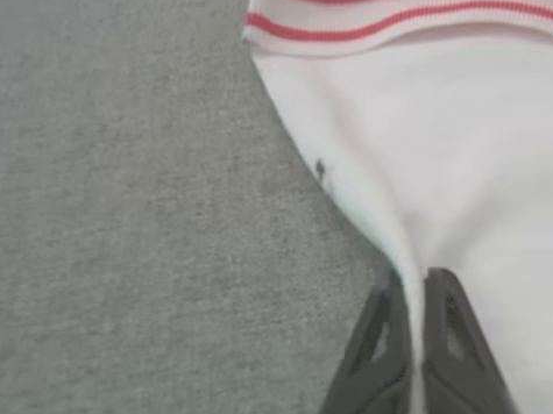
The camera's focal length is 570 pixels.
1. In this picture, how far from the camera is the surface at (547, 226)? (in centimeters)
approximately 10.1 cm
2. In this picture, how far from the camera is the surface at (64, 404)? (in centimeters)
approximately 11.3 cm
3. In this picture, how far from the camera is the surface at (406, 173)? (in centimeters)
approximately 11.7 cm
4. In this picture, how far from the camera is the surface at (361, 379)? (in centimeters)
approximately 7.7 cm
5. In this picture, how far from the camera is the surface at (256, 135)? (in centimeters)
approximately 14.4 cm
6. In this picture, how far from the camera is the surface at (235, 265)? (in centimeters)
approximately 12.0 cm
